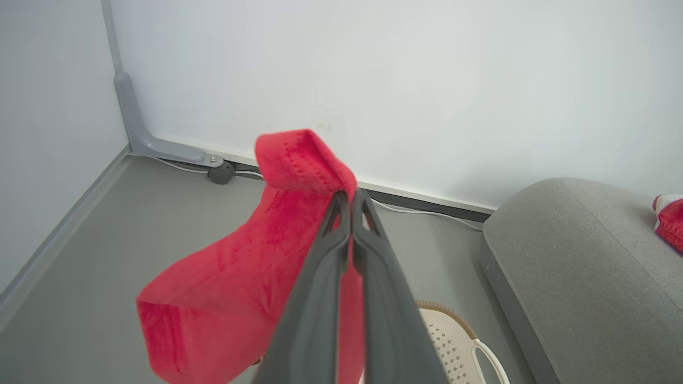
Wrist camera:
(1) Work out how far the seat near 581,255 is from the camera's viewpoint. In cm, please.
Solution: Around 40.2 centimeters.
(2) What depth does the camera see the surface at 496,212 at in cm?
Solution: Around 59.4 centimeters.
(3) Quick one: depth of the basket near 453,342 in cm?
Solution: Around 39.1 centimeters.
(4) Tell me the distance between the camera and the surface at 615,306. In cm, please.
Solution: Around 34.5 centimeters.
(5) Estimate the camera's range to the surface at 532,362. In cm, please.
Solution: Around 45.0 centimeters.
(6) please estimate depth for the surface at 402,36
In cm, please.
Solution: Around 44.4 centimeters.
